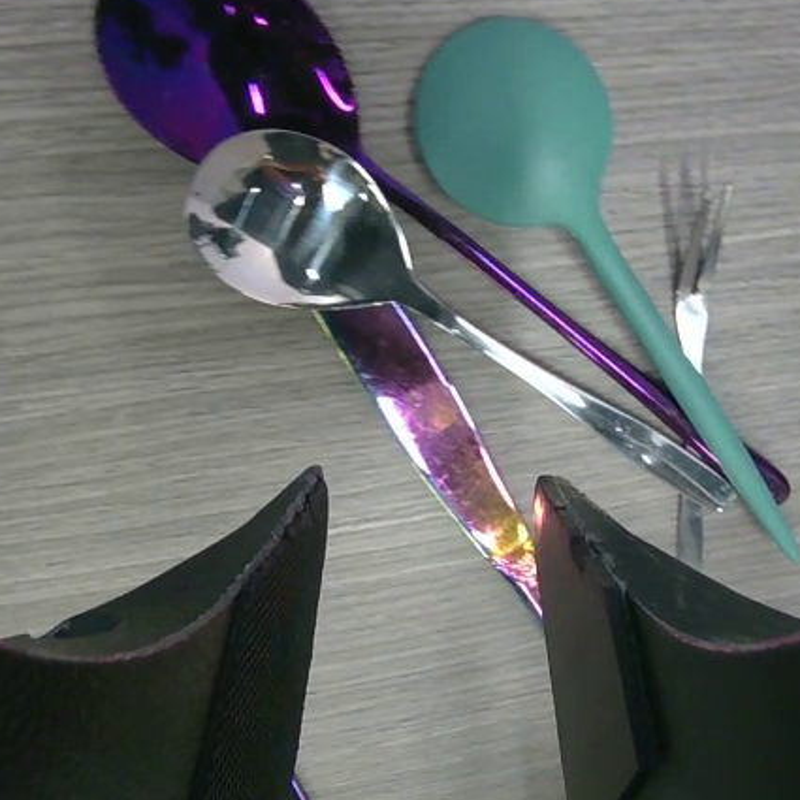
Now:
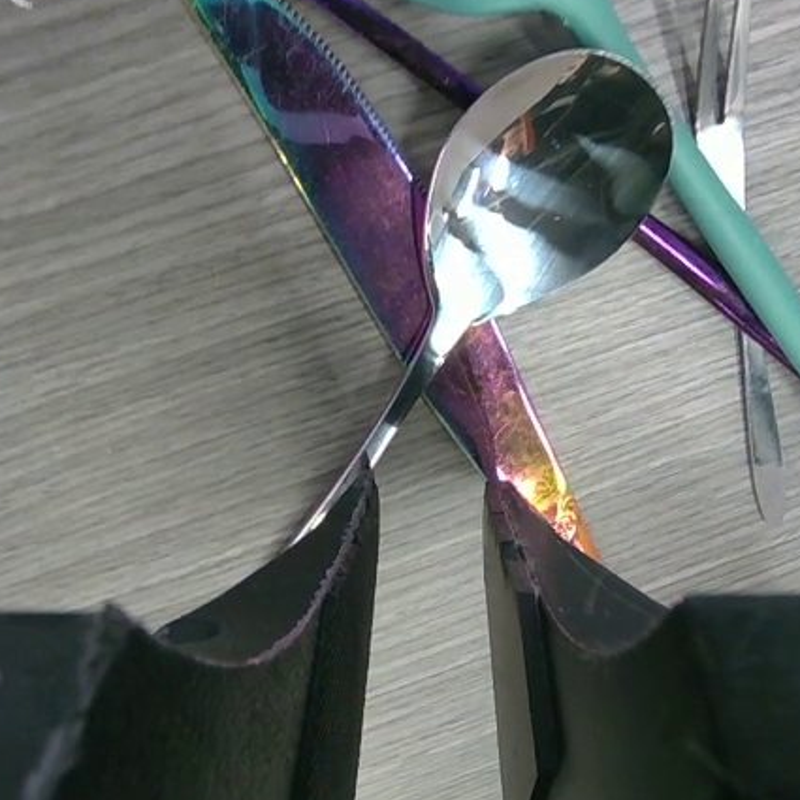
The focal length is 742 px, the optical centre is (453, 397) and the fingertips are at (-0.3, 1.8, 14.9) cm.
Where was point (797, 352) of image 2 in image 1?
[726, 461]
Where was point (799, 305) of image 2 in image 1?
[728, 427]
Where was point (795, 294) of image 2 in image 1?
[726, 419]
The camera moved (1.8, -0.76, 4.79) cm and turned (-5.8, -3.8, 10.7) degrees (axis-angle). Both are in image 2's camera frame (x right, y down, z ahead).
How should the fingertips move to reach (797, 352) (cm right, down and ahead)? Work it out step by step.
Same point in image 1: (726, 461)
Lens distortion: small, but the parallax is too slight for a reliable depth
Estimated depth ≈ 15.4 cm
Right of the camera = (x - centre x) · depth / focal length = (797 - 453) · 15.4 / 742 = 7.1 cm
Down from the camera = (y - centre y) · depth / focal length = (352 - 397) · 15.4 / 742 = -0.9 cm
Offset = (right, down, depth) - fingertips = (7.1, -0.9, 15.4) - (-0.3, 1.8, 14.9) = (7.4, -2.7, 0.5) cm
Is that point where the fingertips would close? no
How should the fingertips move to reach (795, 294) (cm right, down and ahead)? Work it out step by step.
Same point in image 1: (726, 419)
Lens distortion: small, but the parallax is too slight for a reliable depth
Estimated depth ≈ 14.8 cm
Right of the camera = (x - centre x) · depth / focal length = (795 - 453) · 14.8 / 742 = 6.8 cm
Down from the camera = (y - centre y) · depth / focal length = (294 - 397) · 14.8 / 742 = -2.1 cm
Offset = (right, down, depth) - fingertips = (6.8, -2.1, 14.8) - (-0.3, 1.8, 14.9) = (7.1, -3.9, -0.1) cm
Is that point where the fingertips would close? no
